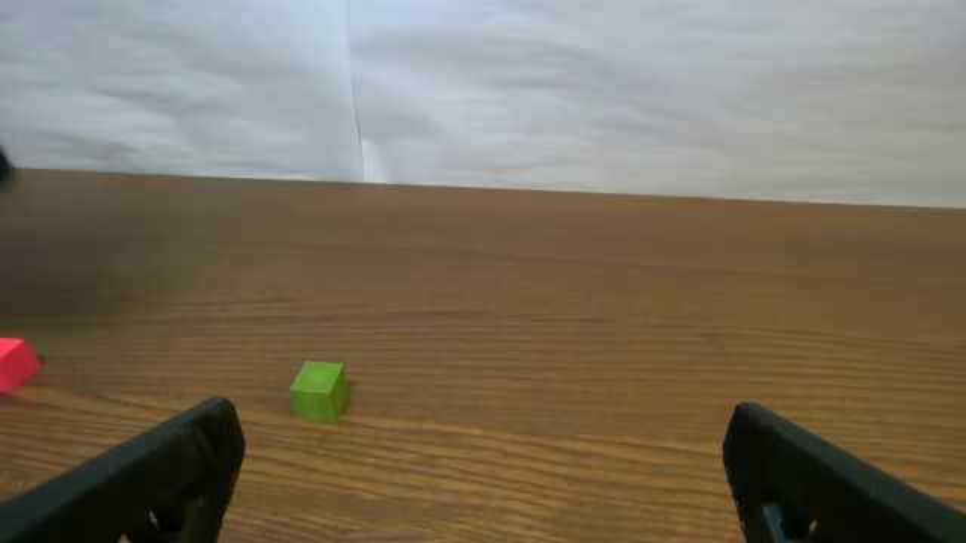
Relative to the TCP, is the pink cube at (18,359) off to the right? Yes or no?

No.

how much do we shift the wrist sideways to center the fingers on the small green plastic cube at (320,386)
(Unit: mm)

112 millimetres left.

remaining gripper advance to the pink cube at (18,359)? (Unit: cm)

16.3 centimetres.

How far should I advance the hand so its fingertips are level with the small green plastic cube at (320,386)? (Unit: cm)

14.4 centimetres.

